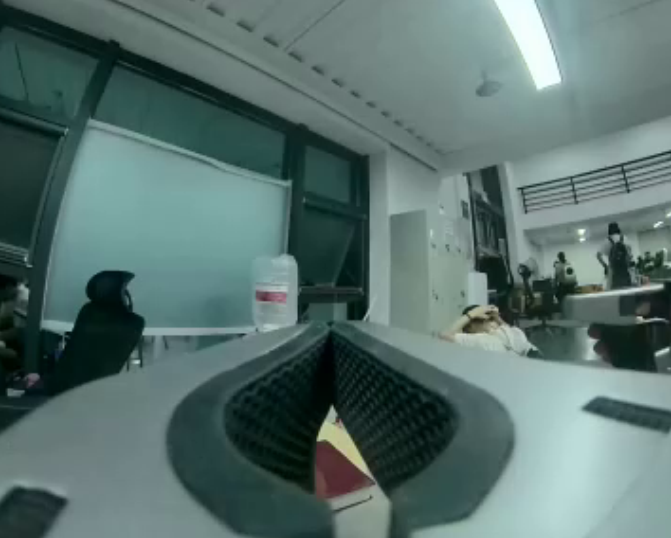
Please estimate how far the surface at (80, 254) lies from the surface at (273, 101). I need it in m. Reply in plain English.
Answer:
That's roughly 1.77 meters.
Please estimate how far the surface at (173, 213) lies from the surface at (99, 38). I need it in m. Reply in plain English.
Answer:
That's roughly 1.31 meters.
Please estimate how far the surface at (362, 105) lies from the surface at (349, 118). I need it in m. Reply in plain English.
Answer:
That's roughly 0.22 meters.
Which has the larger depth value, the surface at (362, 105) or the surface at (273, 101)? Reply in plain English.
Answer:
The surface at (362, 105) is the more distant one.
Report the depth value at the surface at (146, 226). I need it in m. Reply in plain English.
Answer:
Around 1.60 meters.
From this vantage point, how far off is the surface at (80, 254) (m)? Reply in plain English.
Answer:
It's roughly 1.33 meters from the lens.
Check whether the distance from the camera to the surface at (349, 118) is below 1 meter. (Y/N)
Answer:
N
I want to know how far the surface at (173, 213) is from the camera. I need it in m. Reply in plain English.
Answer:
The surface at (173, 213) sits about 1.71 meters away.
